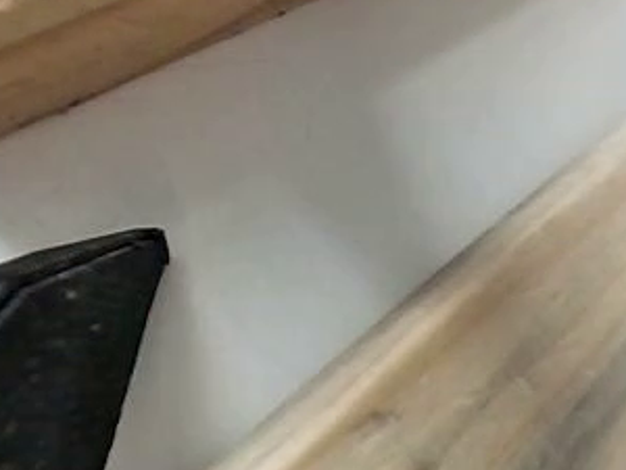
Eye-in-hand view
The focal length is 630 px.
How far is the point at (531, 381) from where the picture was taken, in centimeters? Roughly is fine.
It's 9 cm away.
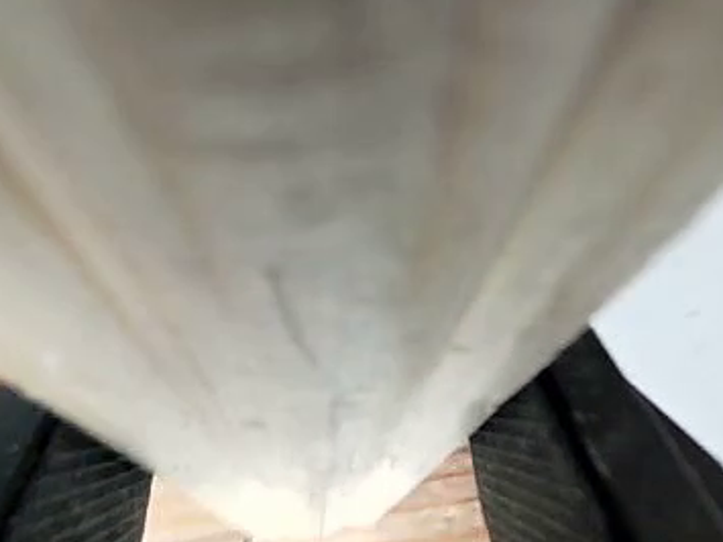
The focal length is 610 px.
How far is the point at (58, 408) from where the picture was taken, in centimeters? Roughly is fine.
It's 7 cm away.
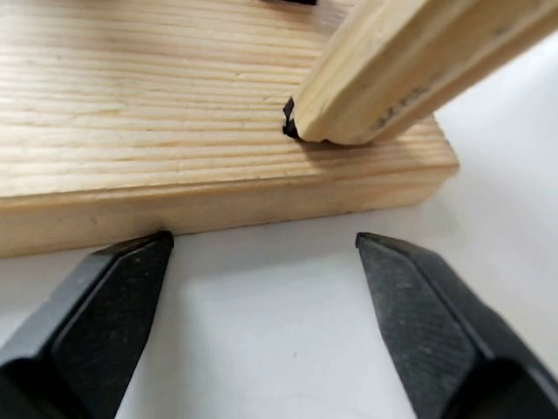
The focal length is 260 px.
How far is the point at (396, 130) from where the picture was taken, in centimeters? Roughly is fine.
It's 9 cm away.
